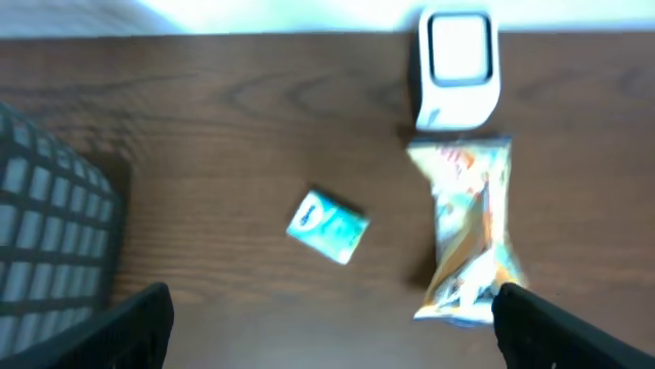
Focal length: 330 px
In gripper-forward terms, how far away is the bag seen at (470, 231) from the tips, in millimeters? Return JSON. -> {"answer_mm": 205}
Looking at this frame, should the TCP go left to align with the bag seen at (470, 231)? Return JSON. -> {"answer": false}
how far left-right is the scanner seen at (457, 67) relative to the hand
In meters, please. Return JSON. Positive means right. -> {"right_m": 0.140}
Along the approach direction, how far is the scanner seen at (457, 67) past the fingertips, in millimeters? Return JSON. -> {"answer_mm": 310}
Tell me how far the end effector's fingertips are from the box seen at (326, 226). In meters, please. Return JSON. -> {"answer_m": 0.258}
